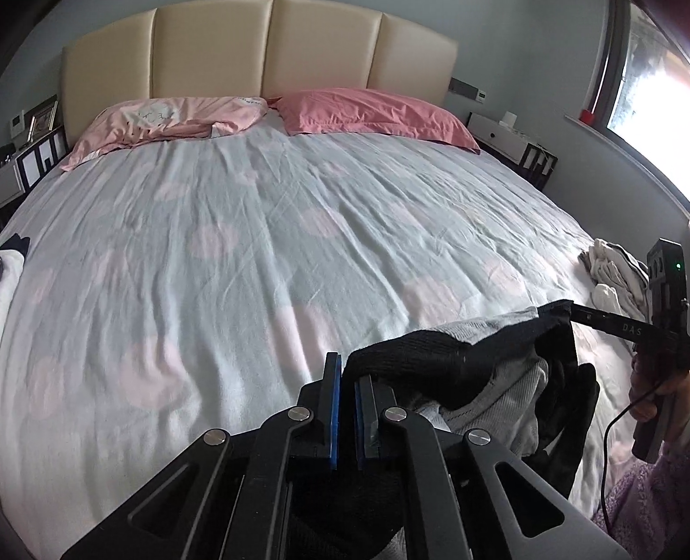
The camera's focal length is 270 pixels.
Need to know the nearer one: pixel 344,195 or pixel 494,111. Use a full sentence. Comparing pixel 344,195 and pixel 494,111, the smaller distance from the camera belongs to pixel 344,195.
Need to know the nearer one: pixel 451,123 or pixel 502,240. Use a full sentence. Comparing pixel 451,123 and pixel 502,240, the smaller distance from the camera belongs to pixel 502,240.
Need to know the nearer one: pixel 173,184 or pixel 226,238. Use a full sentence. Comparing pixel 173,184 and pixel 226,238, the smaller distance from the camera belongs to pixel 226,238.
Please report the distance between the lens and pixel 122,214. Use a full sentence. The z-distance from the camera to pixel 122,214 is 319 mm.
